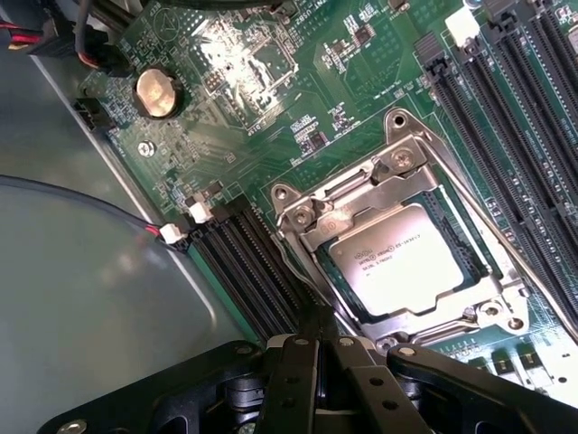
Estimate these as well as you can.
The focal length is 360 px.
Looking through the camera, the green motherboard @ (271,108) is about 14.7 centimetres away.
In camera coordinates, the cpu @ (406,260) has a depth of 14.2 centimetres.
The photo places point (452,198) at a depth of 13.3 centimetres.
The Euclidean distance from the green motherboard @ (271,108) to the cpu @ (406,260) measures 8.3 centimetres.
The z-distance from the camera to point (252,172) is 15.9 centimetres.
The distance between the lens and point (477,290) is 13.9 centimetres.
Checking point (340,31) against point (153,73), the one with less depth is point (340,31).
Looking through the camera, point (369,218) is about 14.3 centimetres away.
